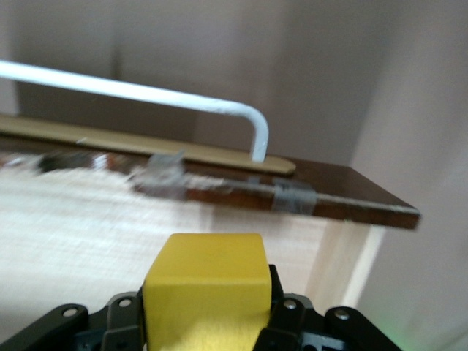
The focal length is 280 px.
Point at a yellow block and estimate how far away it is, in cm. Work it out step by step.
Position in the image: (207, 288)
Opposite edges: (143, 292), (270, 292)
Span in the image = 270 - 143 = 127 px
True span ≈ 5.1 cm
Distance = focal length * true span / span in the image = 280 * 5.1 / 127 = 11.2 cm
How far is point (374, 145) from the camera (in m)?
0.320
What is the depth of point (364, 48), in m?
0.279
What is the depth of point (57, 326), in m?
0.100
